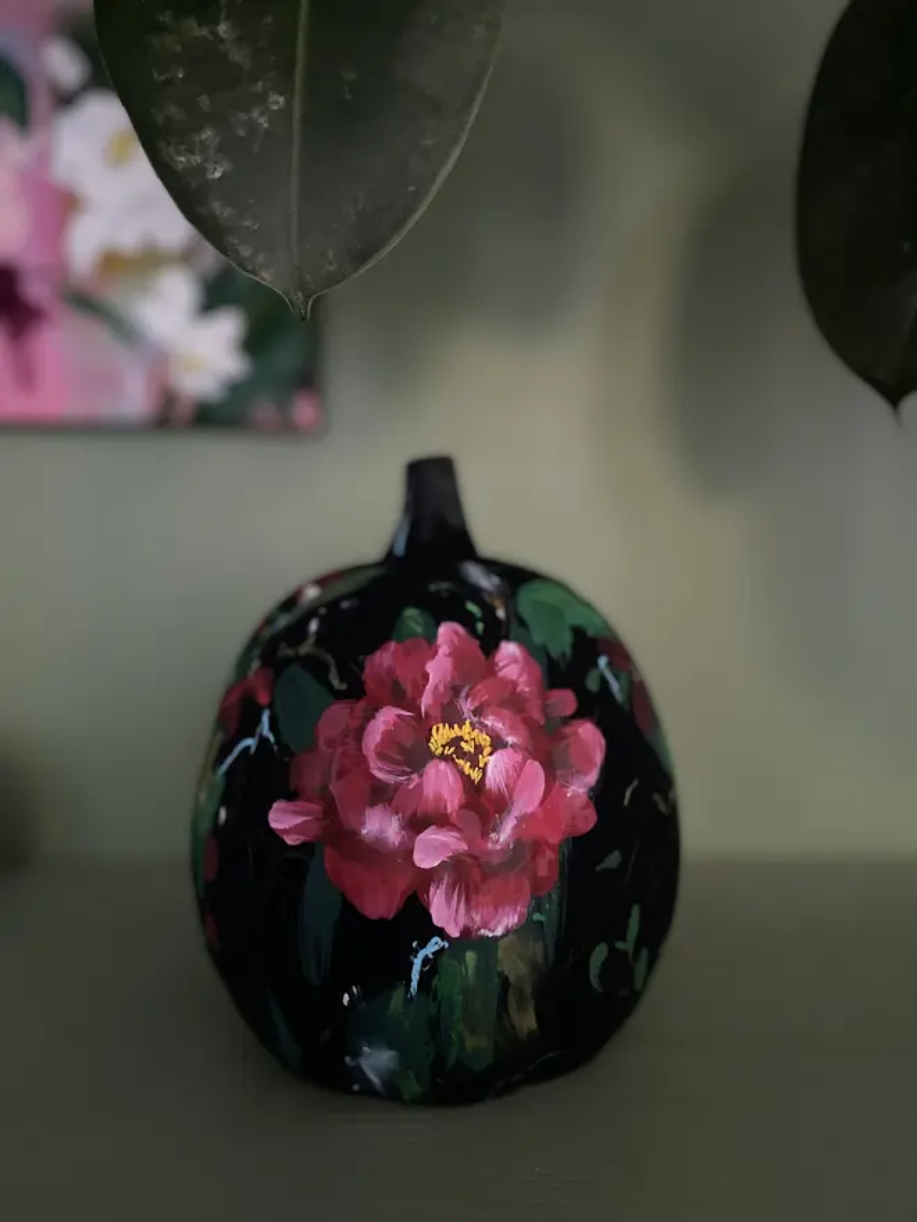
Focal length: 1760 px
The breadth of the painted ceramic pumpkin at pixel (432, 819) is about 12.1 centimetres.
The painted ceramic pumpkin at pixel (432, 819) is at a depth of 43.0 centimetres.
